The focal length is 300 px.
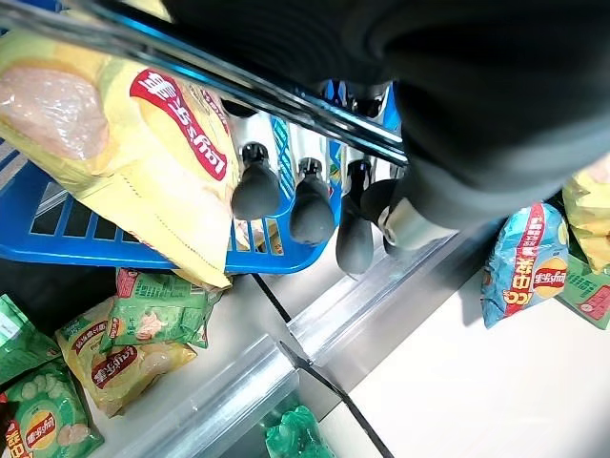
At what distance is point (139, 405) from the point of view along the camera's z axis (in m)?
0.485

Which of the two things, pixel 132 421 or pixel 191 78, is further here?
pixel 132 421

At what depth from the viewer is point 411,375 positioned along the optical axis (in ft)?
1.547

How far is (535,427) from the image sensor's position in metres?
0.407

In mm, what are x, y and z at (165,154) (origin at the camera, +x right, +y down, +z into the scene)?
(-90, -56, 185)

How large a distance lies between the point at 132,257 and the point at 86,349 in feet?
1.072

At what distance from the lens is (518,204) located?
0.219ft

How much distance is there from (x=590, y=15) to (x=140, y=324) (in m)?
0.544

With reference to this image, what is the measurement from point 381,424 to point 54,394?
510 mm

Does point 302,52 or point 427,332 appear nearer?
point 302,52

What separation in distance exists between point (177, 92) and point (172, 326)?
1.319 feet

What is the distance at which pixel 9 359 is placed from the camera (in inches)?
16.31

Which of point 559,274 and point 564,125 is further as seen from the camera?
point 559,274

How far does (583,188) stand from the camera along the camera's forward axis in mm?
384

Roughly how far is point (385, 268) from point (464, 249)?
161 millimetres

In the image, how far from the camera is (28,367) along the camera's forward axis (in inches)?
17.27

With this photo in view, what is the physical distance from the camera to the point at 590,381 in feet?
1.390

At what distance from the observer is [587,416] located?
1.316 feet

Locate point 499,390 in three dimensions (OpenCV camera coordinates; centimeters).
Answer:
(28.0, 21.5, 43.9)

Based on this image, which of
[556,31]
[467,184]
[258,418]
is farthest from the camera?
[258,418]

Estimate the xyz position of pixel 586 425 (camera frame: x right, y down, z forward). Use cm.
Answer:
(37.5, 24.4, 39.6)

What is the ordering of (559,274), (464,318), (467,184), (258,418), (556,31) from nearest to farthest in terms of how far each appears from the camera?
(556,31), (467,184), (258,418), (559,274), (464,318)

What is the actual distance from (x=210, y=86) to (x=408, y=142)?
0.169 feet
